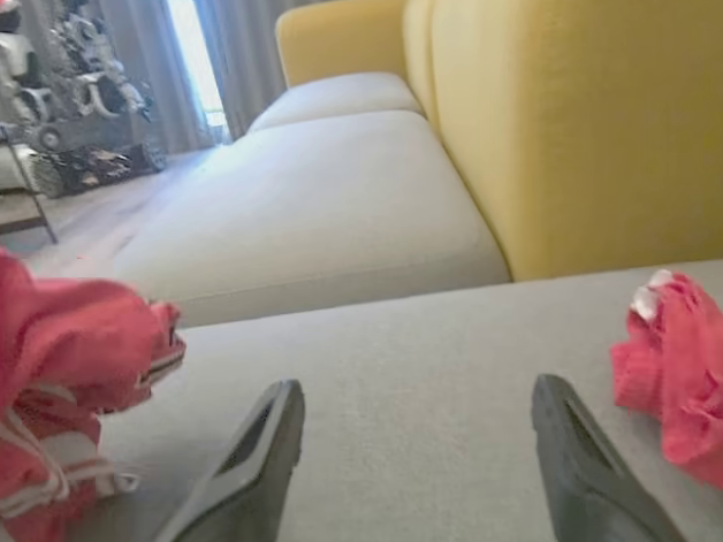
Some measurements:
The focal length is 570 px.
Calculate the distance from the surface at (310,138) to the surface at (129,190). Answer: 6.8 feet
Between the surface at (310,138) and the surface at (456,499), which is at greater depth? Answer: the surface at (310,138)
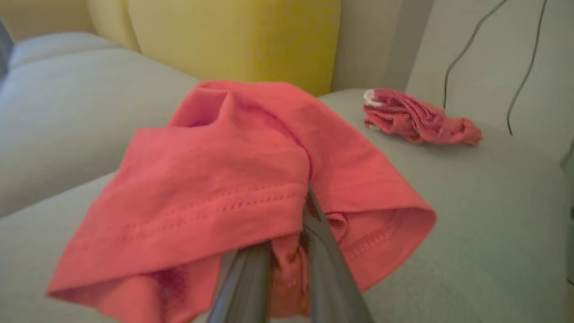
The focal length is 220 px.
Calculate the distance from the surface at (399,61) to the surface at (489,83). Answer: 0.9 feet
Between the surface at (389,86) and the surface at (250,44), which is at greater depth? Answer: the surface at (389,86)
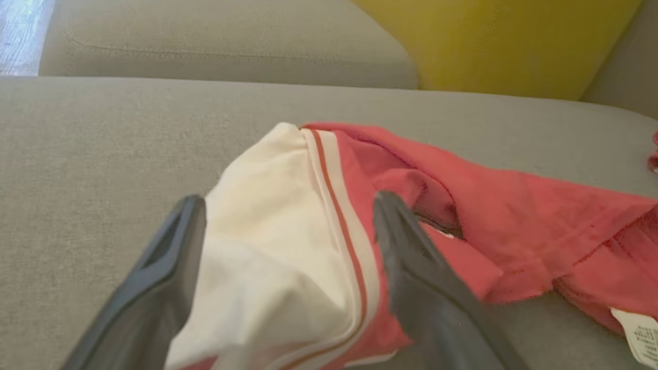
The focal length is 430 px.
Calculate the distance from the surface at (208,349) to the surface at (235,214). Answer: 0.2 feet
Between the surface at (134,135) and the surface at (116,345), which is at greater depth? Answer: the surface at (134,135)
